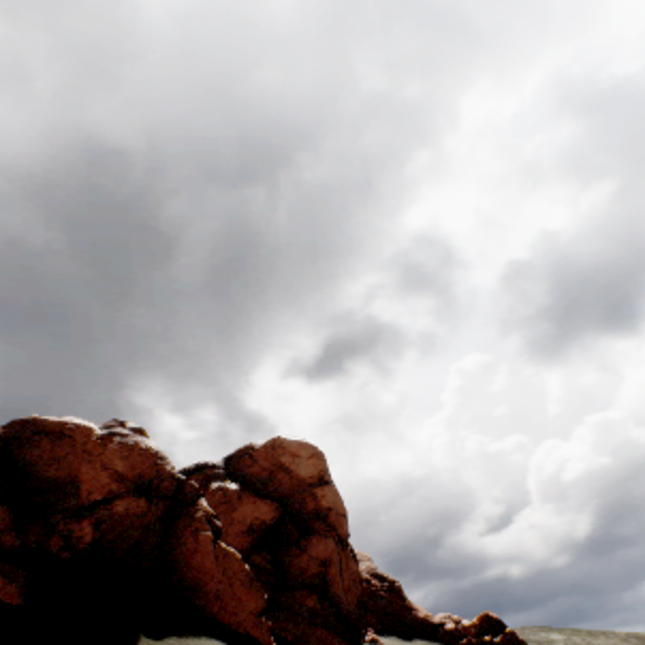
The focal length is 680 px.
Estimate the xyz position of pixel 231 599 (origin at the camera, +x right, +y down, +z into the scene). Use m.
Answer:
(-2.16, 6.64, 15.13)

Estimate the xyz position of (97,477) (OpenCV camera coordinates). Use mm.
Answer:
(-4933, 3531, 14572)

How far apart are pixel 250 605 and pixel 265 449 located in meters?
10.6

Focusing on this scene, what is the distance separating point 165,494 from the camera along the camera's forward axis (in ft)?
51.1

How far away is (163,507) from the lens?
50.6ft

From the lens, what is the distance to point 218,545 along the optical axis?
51.7 feet

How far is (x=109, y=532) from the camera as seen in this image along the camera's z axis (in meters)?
13.8

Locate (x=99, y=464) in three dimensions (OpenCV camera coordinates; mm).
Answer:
(-4952, 3302, 14831)

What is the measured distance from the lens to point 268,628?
50.5ft

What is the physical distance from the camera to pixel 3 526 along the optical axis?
12.5 m

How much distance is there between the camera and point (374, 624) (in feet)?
79.0

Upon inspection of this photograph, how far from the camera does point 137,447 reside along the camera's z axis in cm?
1582

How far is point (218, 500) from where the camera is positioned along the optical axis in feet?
76.4
